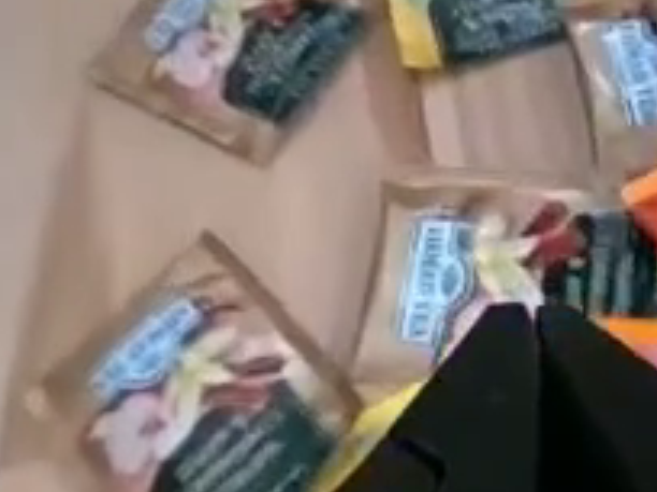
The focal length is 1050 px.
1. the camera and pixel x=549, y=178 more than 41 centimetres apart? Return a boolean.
false
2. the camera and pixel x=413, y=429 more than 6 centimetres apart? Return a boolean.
true
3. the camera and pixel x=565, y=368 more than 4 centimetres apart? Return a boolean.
true
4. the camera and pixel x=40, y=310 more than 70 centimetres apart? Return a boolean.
false
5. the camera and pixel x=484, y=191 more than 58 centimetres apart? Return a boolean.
false
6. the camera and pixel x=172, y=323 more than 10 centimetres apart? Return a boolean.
true
